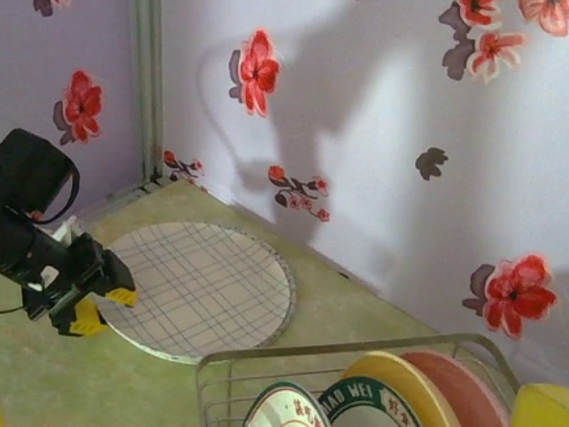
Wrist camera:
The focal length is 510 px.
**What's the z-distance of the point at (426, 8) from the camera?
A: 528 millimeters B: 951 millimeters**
A

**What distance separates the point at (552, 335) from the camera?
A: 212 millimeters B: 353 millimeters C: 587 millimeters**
C

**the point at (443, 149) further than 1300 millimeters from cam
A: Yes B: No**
B

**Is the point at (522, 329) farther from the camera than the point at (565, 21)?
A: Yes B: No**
A

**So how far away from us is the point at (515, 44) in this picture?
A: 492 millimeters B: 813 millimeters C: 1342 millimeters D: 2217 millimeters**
A

